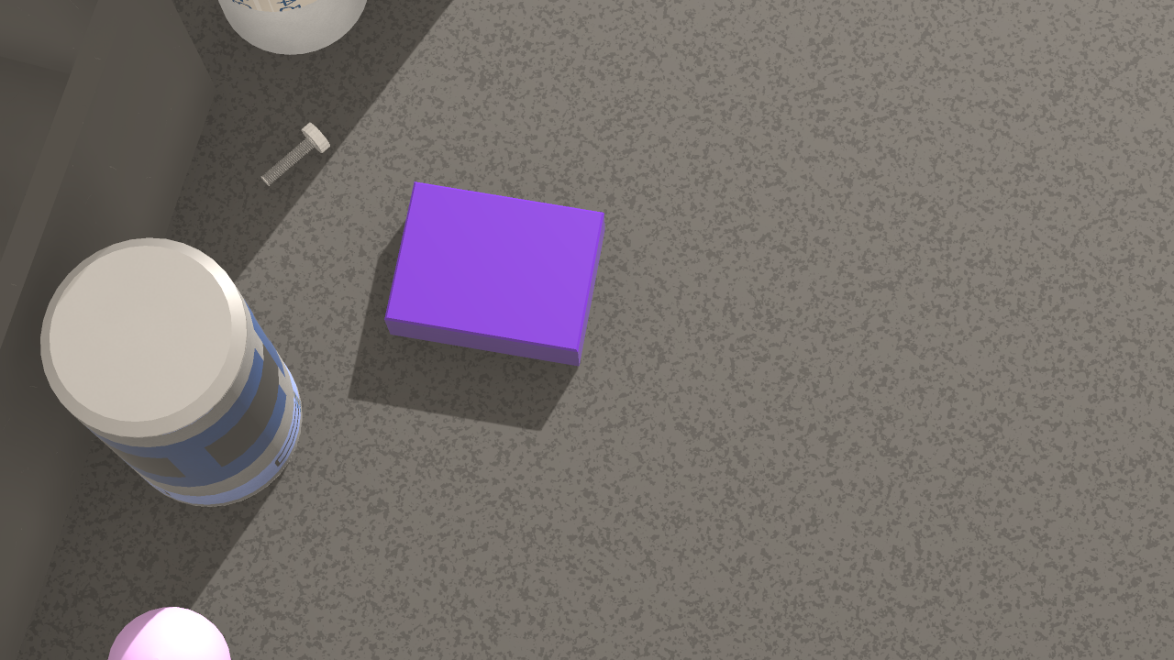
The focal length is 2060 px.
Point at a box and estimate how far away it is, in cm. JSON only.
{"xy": [495, 273], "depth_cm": 76.1}
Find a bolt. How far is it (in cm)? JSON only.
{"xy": [298, 152], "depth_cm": 79.1}
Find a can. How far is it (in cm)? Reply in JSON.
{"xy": [171, 371], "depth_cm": 64.9}
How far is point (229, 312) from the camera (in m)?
0.65
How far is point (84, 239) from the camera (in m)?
0.70
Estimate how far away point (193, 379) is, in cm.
64.8
